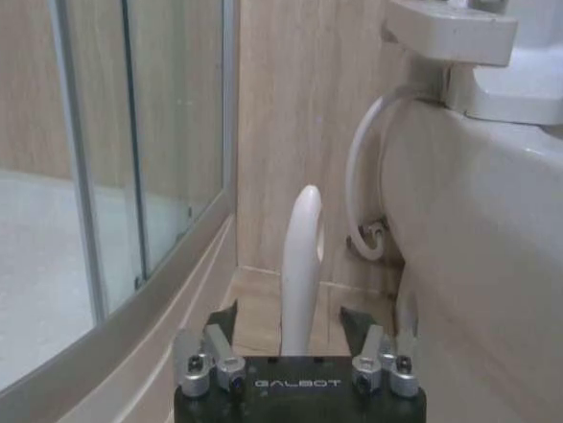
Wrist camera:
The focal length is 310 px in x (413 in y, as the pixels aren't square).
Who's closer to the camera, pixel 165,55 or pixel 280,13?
Pixel 165,55 sits closer.
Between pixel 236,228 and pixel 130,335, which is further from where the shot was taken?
Pixel 236,228 lies farther out.
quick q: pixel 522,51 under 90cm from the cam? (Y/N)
Y
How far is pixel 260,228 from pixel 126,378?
Straight line: 38.9cm.
